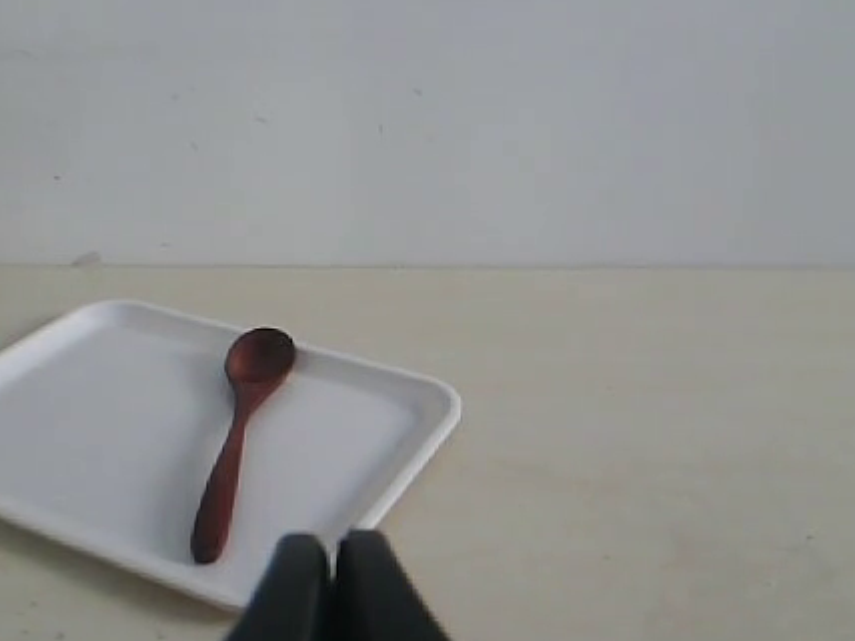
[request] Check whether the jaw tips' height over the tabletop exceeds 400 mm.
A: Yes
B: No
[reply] B
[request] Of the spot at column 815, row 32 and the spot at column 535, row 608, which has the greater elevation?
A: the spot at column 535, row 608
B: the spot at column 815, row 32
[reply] B
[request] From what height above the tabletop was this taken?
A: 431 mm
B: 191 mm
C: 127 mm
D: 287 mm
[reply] D
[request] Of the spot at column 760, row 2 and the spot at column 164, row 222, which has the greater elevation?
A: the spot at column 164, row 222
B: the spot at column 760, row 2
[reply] B
